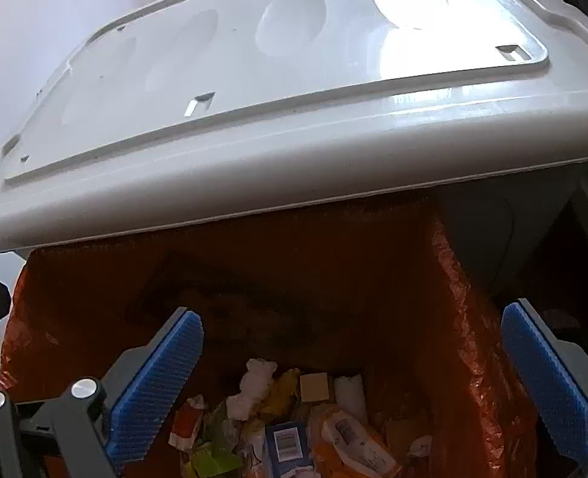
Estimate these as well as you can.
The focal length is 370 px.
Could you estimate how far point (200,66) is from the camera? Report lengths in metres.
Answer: 0.295m
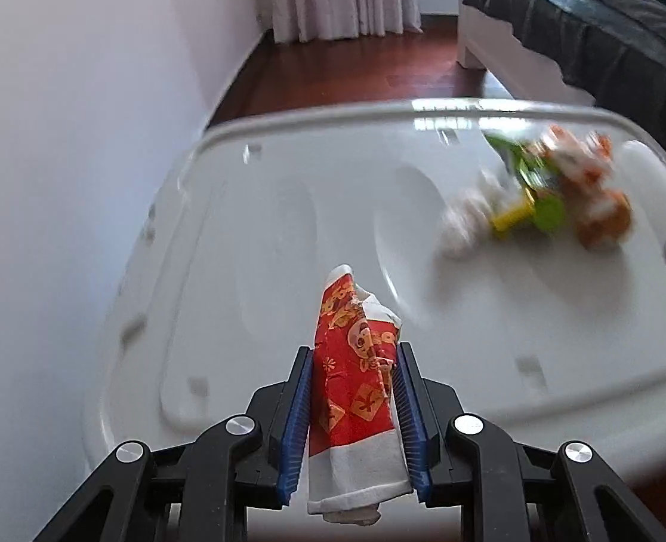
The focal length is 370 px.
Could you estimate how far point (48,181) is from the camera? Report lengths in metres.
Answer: 0.439m
